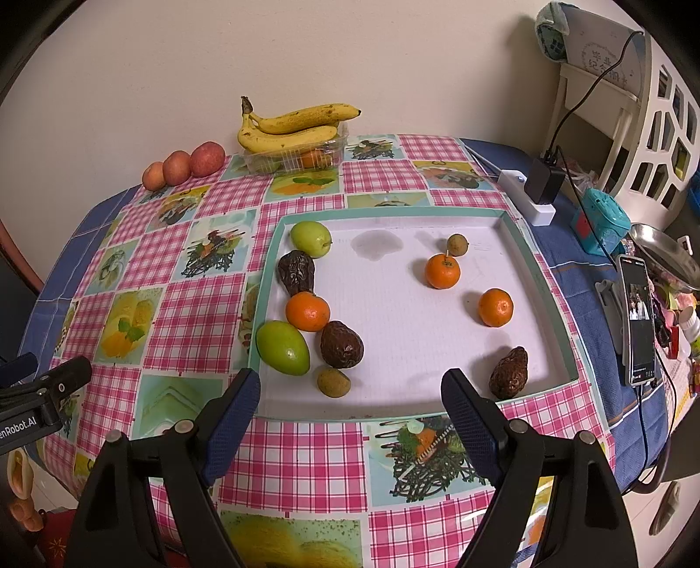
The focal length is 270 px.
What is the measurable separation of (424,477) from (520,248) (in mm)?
267

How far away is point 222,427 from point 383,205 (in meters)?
0.329

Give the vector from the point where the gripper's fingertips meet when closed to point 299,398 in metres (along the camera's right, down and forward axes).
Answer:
(-0.043, 0.047, 0.085)

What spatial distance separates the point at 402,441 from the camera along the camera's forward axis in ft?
0.623

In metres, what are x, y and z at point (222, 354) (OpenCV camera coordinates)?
(-0.126, 0.054, 0.243)

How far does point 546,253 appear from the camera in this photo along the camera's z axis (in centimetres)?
28.9

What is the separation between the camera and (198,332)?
0.259m

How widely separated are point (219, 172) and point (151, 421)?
478 millimetres

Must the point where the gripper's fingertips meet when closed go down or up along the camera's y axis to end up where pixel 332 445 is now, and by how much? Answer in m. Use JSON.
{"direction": "down", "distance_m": 0.080}

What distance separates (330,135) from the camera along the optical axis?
1.277 ft

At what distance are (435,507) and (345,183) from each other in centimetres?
40.8

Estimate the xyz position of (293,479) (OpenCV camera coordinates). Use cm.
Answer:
(-4.3, 14.1, 17.4)

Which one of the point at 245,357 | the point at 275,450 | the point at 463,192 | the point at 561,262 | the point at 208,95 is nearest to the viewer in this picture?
the point at 275,450

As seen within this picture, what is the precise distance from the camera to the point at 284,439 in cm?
19.6

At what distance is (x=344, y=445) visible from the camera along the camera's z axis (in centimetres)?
19.1

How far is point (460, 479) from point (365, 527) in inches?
3.20

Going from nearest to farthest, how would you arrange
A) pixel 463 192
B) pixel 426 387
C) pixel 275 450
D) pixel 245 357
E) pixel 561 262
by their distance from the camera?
pixel 275 450, pixel 426 387, pixel 245 357, pixel 561 262, pixel 463 192

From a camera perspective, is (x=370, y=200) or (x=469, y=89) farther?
(x=469, y=89)

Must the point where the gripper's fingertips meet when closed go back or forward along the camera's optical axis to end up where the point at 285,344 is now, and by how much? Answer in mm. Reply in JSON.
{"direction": "forward", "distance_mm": 80}

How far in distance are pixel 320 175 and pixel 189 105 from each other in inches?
15.03

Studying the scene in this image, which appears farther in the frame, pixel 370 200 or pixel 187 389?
pixel 370 200

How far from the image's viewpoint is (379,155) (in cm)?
44.3

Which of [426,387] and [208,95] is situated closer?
[426,387]

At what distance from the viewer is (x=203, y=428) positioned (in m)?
0.068

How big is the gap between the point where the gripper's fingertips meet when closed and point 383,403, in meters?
0.097

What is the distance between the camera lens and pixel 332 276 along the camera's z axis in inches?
11.18

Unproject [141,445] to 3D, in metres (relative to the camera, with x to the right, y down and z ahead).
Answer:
(-0.066, 0.046, 0.057)
